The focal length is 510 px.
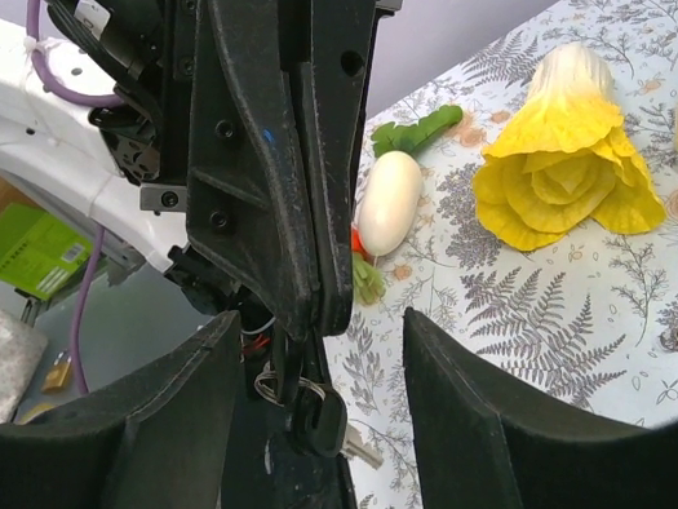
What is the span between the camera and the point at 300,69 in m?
0.14

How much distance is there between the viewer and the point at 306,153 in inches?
5.09

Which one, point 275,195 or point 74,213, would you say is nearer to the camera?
point 275,195

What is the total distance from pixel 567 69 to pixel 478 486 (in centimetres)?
46.4

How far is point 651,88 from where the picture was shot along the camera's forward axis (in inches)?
19.32

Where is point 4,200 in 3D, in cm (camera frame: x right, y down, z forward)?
(-61.8, -9.9, 91.2)

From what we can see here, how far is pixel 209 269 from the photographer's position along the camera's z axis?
0.47 meters

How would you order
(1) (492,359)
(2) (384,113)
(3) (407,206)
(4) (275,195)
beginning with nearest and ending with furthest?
(4) (275,195)
(1) (492,359)
(3) (407,206)
(2) (384,113)

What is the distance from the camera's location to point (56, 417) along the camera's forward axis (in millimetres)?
70

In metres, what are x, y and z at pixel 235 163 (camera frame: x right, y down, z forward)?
(-0.034, -0.030, 0.164)

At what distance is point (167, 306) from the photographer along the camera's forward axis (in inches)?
27.47

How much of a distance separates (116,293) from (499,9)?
0.70 m

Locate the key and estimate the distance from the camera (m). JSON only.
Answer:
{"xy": [326, 420], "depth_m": 0.147}

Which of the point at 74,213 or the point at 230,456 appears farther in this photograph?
the point at 74,213

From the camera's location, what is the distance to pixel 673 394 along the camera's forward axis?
32.8cm

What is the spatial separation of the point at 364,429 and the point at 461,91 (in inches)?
17.20

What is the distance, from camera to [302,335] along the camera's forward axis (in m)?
0.11

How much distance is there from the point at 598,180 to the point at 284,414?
1.138 feet
